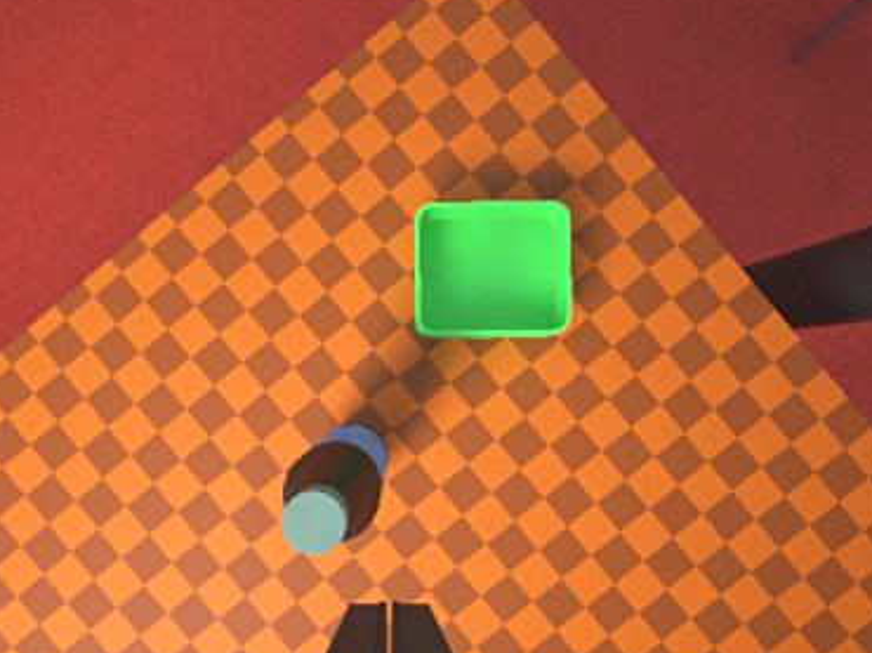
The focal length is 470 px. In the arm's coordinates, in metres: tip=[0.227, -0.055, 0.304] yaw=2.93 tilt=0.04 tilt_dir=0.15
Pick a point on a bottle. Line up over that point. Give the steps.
Bottle: pixel (340, 472)
Going straight down, the gripper lands at: (401, 434)
Offset right in the image ≈ -0.031 m
Offset up in the image ≈ -0.003 m
Image right, in the arm's axes = (cos(yaw), sin(yaw)) = (cos(2.93), sin(2.93)) = (-0.978, 0.210)
Image up, in the arm's axes = (-sin(yaw), cos(yaw)) = (-0.210, -0.978)
Move = offset right * image right + offset up * image up = -0.031 * (-0.978, 0.210) + (-0.003) * (-0.210, -0.978) = (0.031, -0.004) m
Target = tip + move = (0.227, -0.055) + (0.031, -0.004) = (0.258, -0.059) m
Length of the move = sqrt(0.031^2 + (-0.004)^2) = 0.031 m
Lined up before moving (within 0.02 m)? 0.031 >= 0.02, so no
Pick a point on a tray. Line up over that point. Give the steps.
Tray: pixel (493, 269)
Going straight down, the gripper lands at: (401, 434)
Offset right in the image ≈ 0.075 m
Offset up in the image ≈ 0.137 m
Image right, in the arm's axes = (cos(yaw), sin(yaw)) = (cos(2.93), sin(2.93)) = (-0.978, 0.210)
Image up, in the arm's axes = (-sin(yaw), cos(yaw)) = (-0.210, -0.978)
Move = offset right * image right + offset up * image up = 0.075 * (-0.978, 0.210) + 0.137 * (-0.210, -0.978) = (-0.102, -0.118) m
Target = tip + move = (0.227, -0.055) + (-0.102, -0.118) = (0.125, -0.173) m
Length of the move = sqrt((-0.102)^2 + (-0.118)^2) = 0.156 m
Lined up before moving (within 0.02 m)? 0.156 >= 0.02, so no
